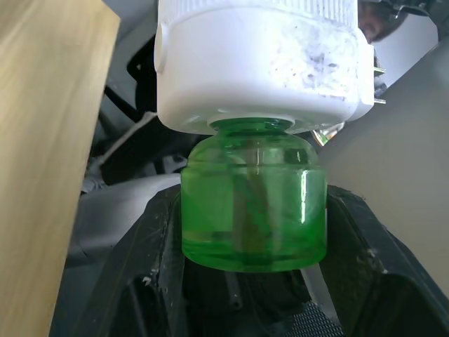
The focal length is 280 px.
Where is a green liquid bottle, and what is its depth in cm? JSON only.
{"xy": [254, 211], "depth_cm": 7.0}
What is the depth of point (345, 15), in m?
0.068
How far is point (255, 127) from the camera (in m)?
0.071
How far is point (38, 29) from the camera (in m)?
0.316
